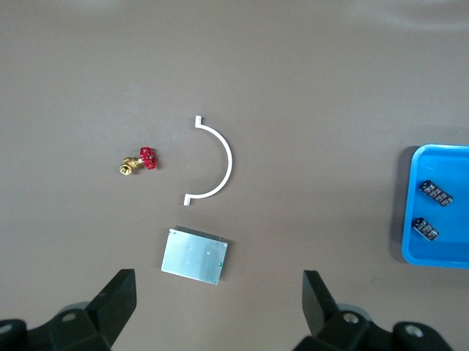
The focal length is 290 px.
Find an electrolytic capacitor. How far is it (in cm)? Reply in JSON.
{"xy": [429, 188], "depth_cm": 59.4}
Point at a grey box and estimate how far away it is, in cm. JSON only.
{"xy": [194, 252], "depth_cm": 62.0}
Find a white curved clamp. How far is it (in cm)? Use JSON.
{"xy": [199, 124], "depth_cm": 61.2}
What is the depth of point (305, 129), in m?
0.62
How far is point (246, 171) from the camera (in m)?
0.64
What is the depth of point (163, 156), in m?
0.64
